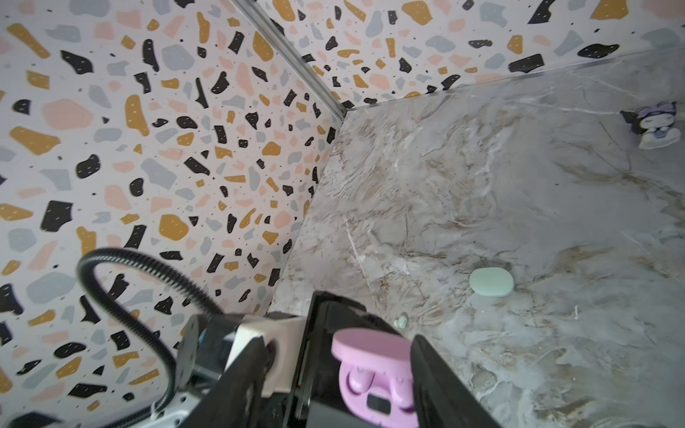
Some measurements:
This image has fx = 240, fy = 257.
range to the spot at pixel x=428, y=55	0.56 metres
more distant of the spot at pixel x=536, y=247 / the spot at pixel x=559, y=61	the spot at pixel x=559, y=61
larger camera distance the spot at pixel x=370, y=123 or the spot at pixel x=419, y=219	the spot at pixel x=370, y=123
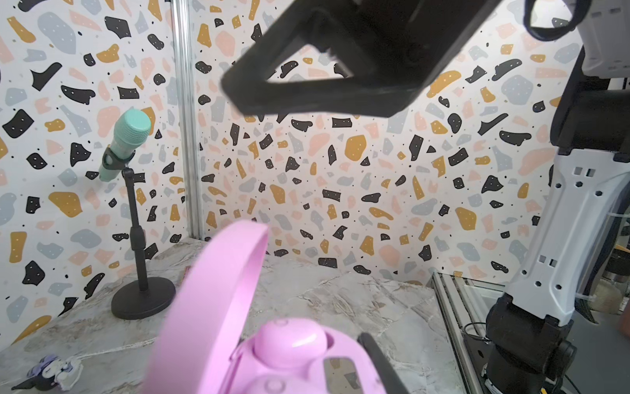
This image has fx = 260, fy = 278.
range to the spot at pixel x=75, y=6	0.46 metres
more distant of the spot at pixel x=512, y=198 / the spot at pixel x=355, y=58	the spot at pixel x=512, y=198
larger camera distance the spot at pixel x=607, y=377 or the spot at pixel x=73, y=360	the spot at pixel x=607, y=377
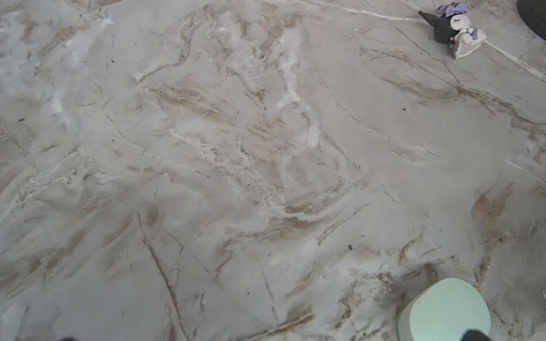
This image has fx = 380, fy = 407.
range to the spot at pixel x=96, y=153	0.29 metres
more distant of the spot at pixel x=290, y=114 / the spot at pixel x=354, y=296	the spot at pixel x=290, y=114
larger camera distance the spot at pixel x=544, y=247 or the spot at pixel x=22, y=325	the spot at pixel x=544, y=247
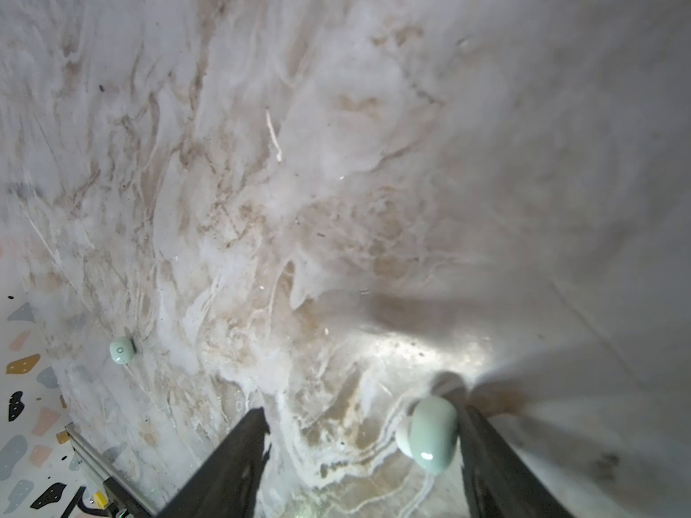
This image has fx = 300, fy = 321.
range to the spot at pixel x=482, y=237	0.08 metres
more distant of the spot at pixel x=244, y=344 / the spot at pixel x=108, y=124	the spot at pixel x=108, y=124
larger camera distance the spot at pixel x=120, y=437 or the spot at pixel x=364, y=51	the spot at pixel x=120, y=437
